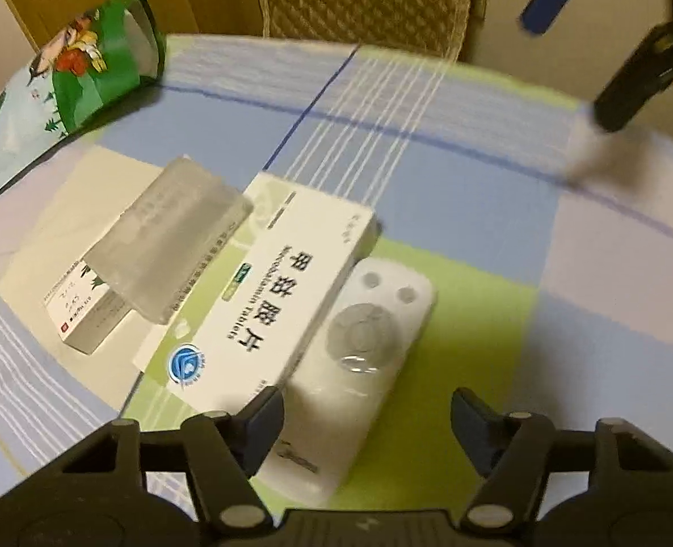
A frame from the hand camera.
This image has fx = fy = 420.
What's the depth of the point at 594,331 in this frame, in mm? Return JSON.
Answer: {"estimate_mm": 176}
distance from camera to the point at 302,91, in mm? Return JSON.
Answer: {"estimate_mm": 287}
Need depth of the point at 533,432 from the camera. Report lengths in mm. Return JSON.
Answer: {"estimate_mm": 86}
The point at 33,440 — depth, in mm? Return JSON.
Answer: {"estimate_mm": 189}
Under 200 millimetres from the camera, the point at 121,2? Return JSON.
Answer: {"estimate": false}
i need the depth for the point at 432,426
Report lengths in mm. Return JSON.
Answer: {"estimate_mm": 169}
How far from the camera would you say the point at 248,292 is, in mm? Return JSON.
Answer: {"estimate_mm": 185}
